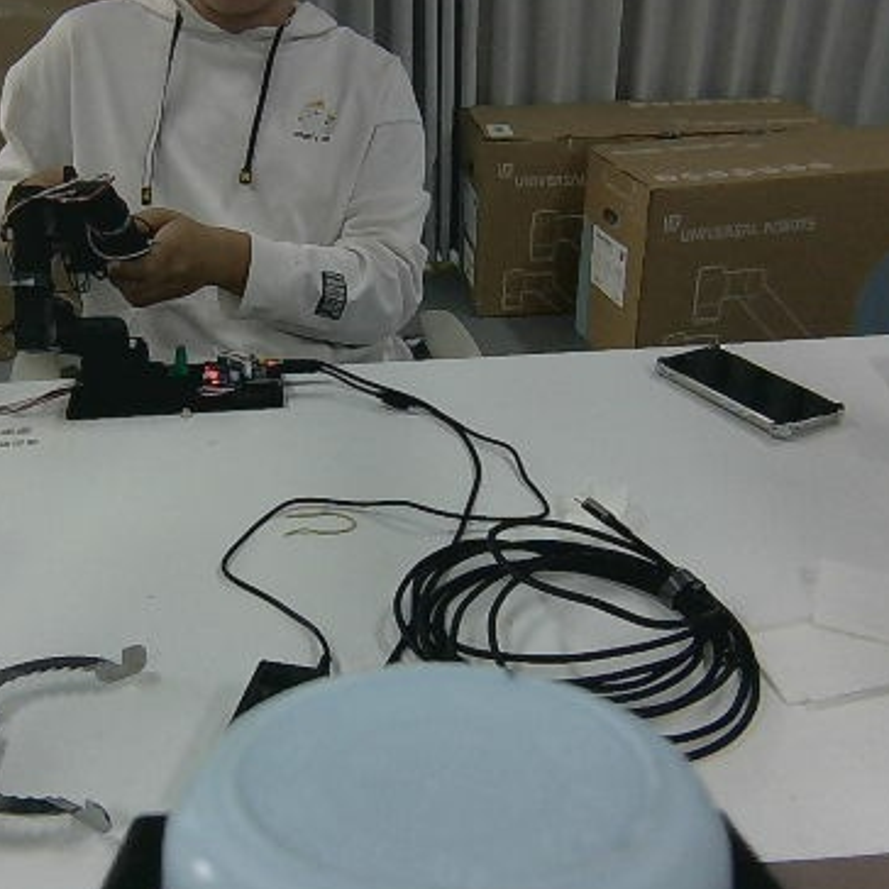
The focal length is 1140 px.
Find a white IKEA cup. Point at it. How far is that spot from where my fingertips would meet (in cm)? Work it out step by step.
Where the fingertips would meet: at (425, 865), depth ~ 16.0 cm
White IKEA cup: at (460, 853), depth ~ 10.3 cm
Ahead = object depth - fingertip depth = 10.3 - 16.0 = -5.7 cm
Right of the fingertips ~ -0.1 cm
Down from the fingertips ~ -2.2 cm
Distance = sqrt(ahead**2 + right**2 + down**2) = sqrt((-5.7)**2 + (-0.1)**2 + (-2.2)**2) = 6.1 cm
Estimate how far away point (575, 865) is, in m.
0.101
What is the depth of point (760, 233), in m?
2.537
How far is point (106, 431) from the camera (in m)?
1.007
